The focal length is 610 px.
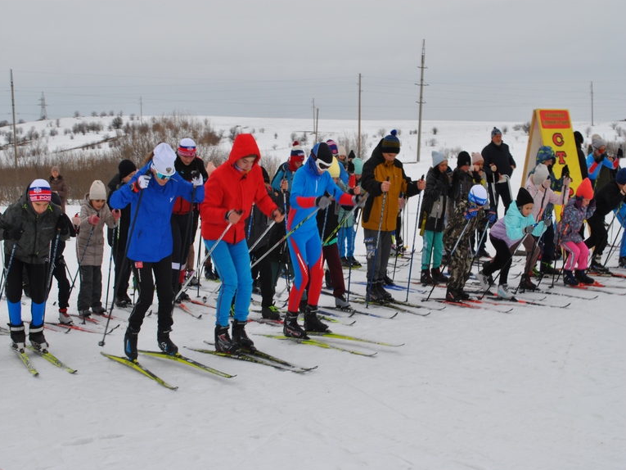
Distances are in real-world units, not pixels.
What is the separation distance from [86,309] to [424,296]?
169 inches

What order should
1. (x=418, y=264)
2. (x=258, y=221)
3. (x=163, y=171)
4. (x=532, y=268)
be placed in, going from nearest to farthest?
(x=163, y=171), (x=258, y=221), (x=532, y=268), (x=418, y=264)

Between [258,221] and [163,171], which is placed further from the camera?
[258,221]

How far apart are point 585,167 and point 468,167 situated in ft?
15.5

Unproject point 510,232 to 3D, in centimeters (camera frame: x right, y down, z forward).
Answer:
(249, -3, 769)

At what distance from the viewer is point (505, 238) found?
7.97 meters

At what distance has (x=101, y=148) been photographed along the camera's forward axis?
49.5 meters

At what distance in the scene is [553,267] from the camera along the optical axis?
9.63 meters

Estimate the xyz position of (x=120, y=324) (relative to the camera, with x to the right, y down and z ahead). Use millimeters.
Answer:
(-2212, 1030, 6974)

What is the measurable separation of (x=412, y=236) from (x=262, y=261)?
29.5 feet

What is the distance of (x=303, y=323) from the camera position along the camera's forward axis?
22.1ft

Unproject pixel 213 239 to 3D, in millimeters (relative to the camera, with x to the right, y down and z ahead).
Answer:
(-843, 38, 5167)

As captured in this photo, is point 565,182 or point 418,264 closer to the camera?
point 565,182

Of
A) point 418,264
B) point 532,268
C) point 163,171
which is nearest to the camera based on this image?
point 163,171

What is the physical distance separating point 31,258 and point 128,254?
1.20 m

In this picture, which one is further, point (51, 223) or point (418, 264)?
point (418, 264)

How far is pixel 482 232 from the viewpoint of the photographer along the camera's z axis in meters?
10.9

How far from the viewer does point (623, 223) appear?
1020 centimetres

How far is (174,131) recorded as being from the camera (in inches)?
1287

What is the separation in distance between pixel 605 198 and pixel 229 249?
22.3 feet

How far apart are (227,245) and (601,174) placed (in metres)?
9.10

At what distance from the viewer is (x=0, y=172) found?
31985 mm

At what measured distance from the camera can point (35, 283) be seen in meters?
5.63
